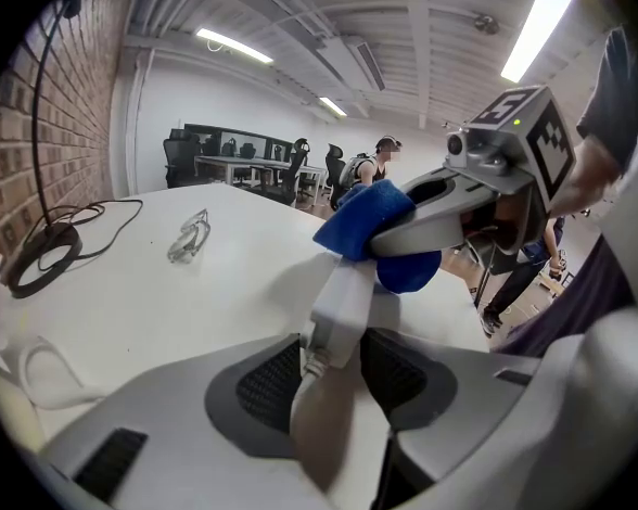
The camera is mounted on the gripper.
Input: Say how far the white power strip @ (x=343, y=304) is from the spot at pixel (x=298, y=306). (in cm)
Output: 6.8cm
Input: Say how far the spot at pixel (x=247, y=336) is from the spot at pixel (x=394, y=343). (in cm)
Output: 10.4cm
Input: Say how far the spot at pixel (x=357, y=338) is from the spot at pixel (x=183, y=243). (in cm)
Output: 23.3cm
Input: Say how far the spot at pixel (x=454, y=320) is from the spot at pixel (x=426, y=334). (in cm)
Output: 6.2cm
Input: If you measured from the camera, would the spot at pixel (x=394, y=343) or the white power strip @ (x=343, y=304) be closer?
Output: the spot at pixel (x=394, y=343)
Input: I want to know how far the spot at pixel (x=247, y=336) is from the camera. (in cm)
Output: 11.6cm
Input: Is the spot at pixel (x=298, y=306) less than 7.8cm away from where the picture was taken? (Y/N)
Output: N
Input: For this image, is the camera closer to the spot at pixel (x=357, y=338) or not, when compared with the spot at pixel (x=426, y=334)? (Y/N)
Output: Y
